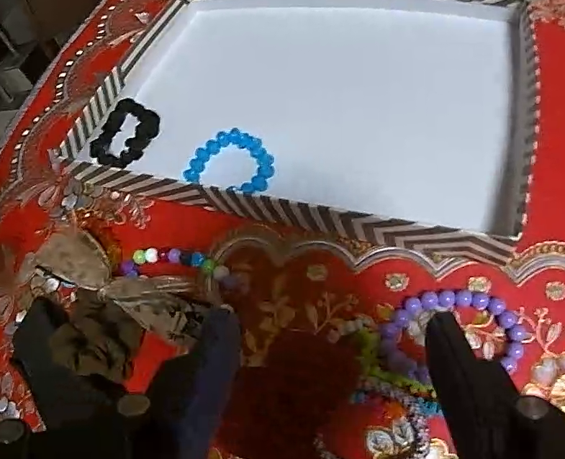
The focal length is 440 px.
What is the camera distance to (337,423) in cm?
20.9

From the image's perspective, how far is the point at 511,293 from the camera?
214mm

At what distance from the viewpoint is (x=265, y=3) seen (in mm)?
389

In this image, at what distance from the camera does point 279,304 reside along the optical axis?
0.817 feet

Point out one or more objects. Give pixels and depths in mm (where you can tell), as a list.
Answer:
- dark red scrunchie [298,378]: 201 mm
- blue bead bracelet [231,160]
- multicolour bead string [175,257]
- purple bead bracelet [462,313]
- gauzy bow [132,290]: 246 mm
- black scrunchie [124,132]: 357 mm

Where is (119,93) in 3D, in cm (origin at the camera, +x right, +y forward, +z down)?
(-14.8, 36.3, -11.9)

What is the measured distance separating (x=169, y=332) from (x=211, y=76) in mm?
227

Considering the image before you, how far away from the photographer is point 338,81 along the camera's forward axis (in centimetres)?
31.7

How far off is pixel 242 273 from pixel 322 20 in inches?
9.41

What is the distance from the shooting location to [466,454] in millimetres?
74

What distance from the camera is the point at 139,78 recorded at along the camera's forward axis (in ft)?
1.244

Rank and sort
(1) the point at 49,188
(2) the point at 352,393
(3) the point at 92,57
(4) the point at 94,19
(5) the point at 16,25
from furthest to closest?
(5) the point at 16,25 → (4) the point at 94,19 → (3) the point at 92,57 → (1) the point at 49,188 → (2) the point at 352,393

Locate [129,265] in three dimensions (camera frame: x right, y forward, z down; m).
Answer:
(-0.104, 0.285, 0.025)

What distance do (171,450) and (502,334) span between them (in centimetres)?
18.8

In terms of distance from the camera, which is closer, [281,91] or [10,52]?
[281,91]

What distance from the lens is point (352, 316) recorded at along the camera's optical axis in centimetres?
23.4

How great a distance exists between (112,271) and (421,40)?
0.285 metres

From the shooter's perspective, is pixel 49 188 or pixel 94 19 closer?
pixel 49 188
